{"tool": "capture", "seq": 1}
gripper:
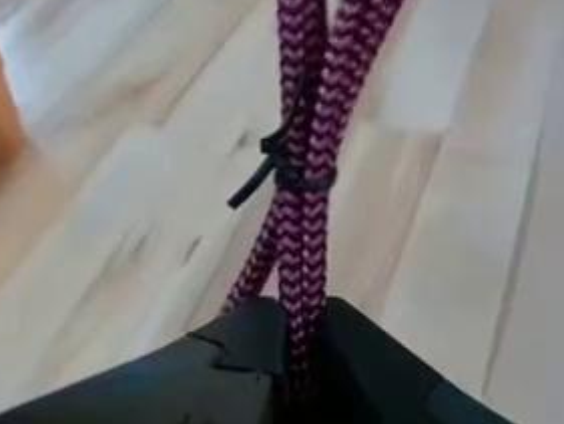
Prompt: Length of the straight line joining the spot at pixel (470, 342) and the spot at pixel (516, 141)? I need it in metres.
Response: 0.120 m

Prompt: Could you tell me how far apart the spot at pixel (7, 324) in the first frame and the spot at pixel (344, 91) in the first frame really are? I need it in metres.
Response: 0.255 m

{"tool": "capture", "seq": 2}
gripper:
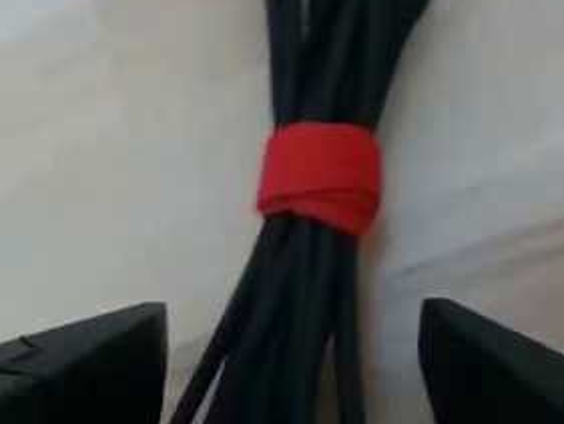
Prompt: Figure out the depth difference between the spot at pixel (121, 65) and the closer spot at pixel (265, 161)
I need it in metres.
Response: 0.025 m

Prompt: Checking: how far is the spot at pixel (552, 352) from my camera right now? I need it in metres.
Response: 0.085 m

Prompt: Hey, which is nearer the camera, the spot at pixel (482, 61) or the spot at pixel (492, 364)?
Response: the spot at pixel (492, 364)

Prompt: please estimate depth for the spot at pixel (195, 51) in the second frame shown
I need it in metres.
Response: 0.155 m

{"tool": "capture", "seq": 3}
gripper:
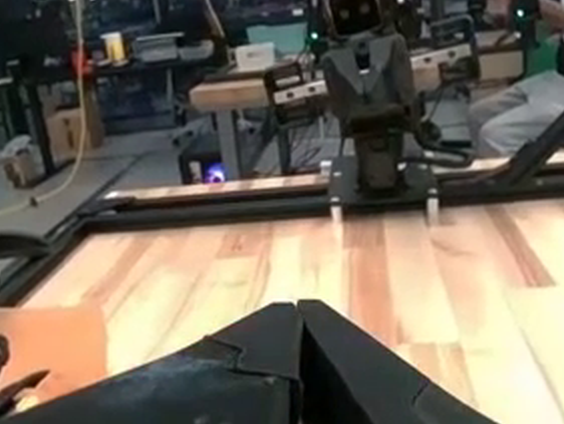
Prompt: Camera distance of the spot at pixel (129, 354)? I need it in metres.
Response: 0.509 m

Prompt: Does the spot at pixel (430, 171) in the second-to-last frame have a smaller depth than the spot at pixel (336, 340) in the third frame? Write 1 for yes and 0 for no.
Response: 0

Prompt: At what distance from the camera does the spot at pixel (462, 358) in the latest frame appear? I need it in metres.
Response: 0.457 m

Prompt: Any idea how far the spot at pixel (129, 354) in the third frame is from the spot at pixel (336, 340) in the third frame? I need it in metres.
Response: 0.451 m

